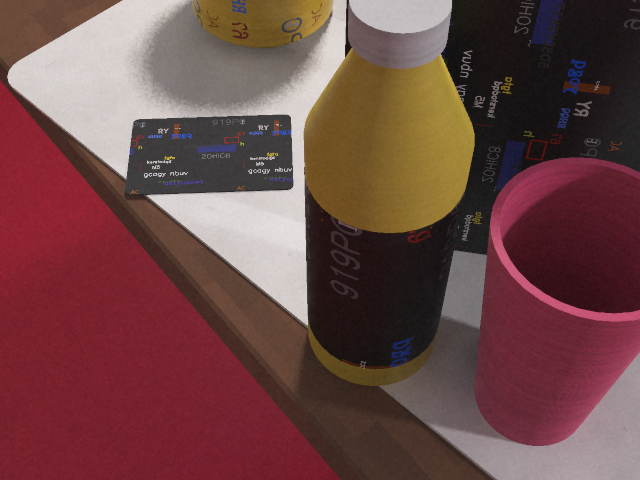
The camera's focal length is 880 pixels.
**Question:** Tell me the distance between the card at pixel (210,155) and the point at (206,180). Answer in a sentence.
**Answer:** Measured point to point, the card at pixel (210,155) and the point at (206,180) are 0.7 inches apart.

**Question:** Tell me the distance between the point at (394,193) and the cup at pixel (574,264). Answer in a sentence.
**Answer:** Measured point to point, the point at (394,193) and the cup at pixel (574,264) are 4.0 inches apart.

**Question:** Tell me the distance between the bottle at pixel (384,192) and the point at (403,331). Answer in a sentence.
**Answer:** Measured point to point, the bottle at pixel (384,192) and the point at (403,331) are 3.4 inches apart.

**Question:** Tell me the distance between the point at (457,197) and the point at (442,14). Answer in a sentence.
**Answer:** Measured point to point, the point at (457,197) and the point at (442,14) are 2.8 inches apart.

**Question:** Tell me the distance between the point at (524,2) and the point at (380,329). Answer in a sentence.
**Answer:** Measured point to point, the point at (524,2) and the point at (380,329) are 5.2 inches apart.

